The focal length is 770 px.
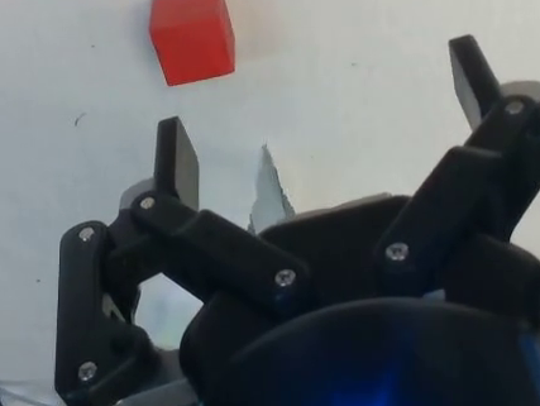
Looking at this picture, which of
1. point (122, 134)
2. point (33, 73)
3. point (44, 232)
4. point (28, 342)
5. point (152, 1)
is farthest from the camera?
point (28, 342)

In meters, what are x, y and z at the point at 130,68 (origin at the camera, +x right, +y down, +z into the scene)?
(-0.108, -0.104, 0.592)

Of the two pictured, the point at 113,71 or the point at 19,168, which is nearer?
the point at 113,71

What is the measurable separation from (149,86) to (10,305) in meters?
0.32

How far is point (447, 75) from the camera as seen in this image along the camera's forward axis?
60.7cm

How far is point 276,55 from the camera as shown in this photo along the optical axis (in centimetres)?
58.9

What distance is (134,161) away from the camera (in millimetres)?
656

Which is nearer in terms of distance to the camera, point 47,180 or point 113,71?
point 113,71

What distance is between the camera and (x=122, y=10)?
558 mm

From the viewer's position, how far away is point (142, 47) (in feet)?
1.90

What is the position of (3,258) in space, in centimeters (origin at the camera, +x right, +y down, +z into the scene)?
(-26.0, 5.4, 73.8)

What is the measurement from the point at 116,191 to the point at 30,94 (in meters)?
0.12

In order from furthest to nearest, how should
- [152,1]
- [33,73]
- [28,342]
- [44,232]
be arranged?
[28,342] > [44,232] > [33,73] > [152,1]

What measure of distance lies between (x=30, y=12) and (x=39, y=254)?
26.6cm

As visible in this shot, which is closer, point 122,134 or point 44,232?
point 122,134

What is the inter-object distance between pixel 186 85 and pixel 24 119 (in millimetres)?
139

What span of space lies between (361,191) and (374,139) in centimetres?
5.9

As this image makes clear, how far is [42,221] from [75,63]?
182mm

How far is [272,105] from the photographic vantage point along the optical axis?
62.1 cm

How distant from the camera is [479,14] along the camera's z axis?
573 mm

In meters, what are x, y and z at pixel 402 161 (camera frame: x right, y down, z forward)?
(0.113, -0.036, 0.667)

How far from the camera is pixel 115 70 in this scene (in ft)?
1.94

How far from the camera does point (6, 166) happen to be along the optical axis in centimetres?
65.7
